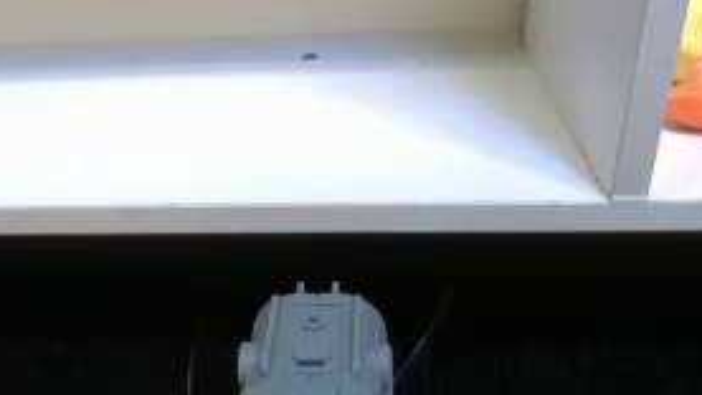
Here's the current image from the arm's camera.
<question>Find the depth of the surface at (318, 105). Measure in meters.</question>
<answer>0.384 m</answer>
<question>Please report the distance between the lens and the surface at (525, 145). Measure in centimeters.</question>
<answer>34.5 cm</answer>
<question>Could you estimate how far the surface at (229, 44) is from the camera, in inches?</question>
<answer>18.4 in</answer>
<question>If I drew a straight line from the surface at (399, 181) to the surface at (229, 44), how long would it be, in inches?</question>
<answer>7.5 in</answer>
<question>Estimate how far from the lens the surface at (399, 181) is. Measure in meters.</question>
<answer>0.316 m</answer>
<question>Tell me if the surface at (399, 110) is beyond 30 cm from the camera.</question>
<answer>yes</answer>
